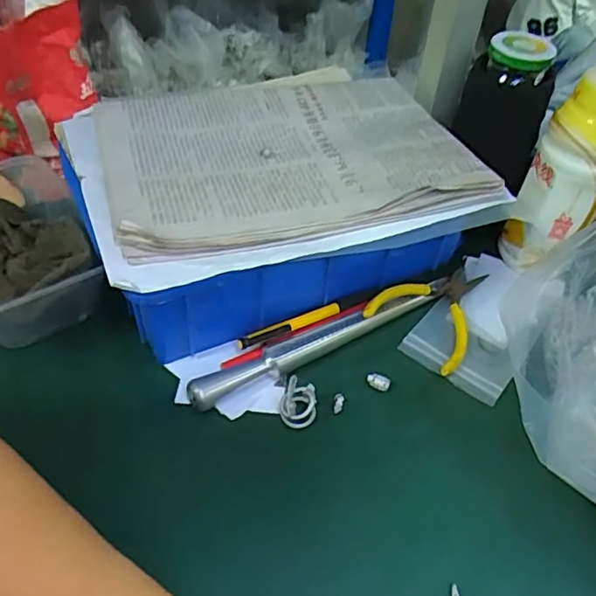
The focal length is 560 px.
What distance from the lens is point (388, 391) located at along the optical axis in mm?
407

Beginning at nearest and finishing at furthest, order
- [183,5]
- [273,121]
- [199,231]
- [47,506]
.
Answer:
1. [47,506]
2. [199,231]
3. [273,121]
4. [183,5]

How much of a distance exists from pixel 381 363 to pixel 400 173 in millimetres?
141

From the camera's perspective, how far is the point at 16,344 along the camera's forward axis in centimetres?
42.3

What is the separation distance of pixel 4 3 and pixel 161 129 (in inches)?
95.73

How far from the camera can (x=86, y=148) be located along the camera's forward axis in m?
0.438

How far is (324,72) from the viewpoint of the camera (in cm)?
53.6

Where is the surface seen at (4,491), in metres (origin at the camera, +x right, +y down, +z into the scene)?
(-0.132, 0.087, 0.255)

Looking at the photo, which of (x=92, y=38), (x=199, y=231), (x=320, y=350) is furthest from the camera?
(x=92, y=38)

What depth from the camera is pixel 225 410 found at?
388 millimetres

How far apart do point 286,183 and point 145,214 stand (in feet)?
0.345

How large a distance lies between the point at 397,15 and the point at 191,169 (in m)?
1.588

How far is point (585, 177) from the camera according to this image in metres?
0.418

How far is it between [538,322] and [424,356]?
0.326 ft

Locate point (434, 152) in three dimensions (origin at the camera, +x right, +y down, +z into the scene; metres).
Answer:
(0.105, -0.112, 0.434)

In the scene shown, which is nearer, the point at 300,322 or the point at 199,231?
the point at 199,231

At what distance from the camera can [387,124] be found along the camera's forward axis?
46.4 cm

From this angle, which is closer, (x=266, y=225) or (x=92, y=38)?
(x=266, y=225)

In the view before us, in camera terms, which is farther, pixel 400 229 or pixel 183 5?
pixel 183 5

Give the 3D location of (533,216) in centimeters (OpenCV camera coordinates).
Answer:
(18.8, -6.5, 45.2)

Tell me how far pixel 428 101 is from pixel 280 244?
0.225 metres

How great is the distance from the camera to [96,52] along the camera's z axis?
2.131 m

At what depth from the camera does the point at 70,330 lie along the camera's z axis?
16.83 inches
